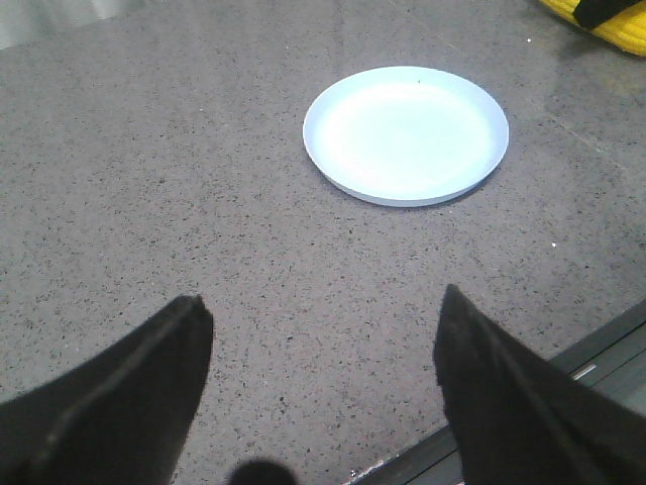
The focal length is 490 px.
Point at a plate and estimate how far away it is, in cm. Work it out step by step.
Pixel: (402, 135)
Edges: (303, 136), (508, 136)
Size in the image = 508 − 303 = 205 px
True size ≈ 18.1 cm
Depth = focal length × true size / size in the image = 490 × 18.1 / 205 = 43.3 cm
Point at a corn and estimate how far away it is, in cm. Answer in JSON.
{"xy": [624, 30], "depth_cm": 51.3}
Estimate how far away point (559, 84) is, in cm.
50.0
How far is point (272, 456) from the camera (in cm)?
29.6
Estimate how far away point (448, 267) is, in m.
0.371
